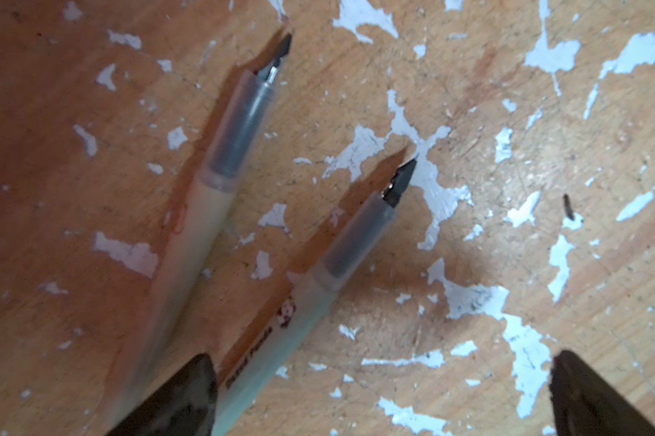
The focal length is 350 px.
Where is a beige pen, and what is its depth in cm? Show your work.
Position in the image: (200, 219)
Edge pixels: (106, 419), (280, 41)
Apparent span = √((280 − 106)² + (419 − 41)²) = 416 px
Physical span ≈ 12.3 cm
Depth = focal length × physical span / apparent span = 350 × 12.3 / 416 = 10.3 cm
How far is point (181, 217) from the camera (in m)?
0.10
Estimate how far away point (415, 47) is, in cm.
10.4
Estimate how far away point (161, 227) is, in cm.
10.6
